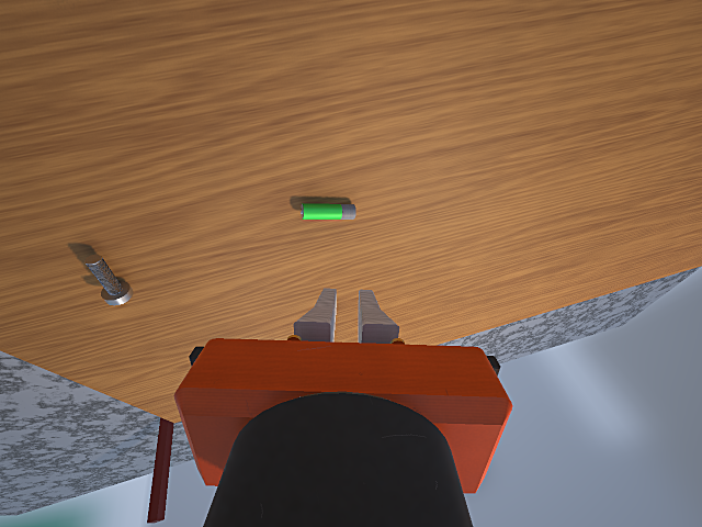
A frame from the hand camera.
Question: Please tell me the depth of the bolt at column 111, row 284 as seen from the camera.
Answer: approximately 26.5 centimeters

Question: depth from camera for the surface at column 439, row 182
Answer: approximately 29.9 centimeters

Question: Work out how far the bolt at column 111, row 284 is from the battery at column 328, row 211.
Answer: approximately 20.3 centimeters

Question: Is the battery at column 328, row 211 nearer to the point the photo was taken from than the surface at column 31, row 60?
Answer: no

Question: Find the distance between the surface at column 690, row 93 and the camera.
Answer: approximately 29.9 centimeters

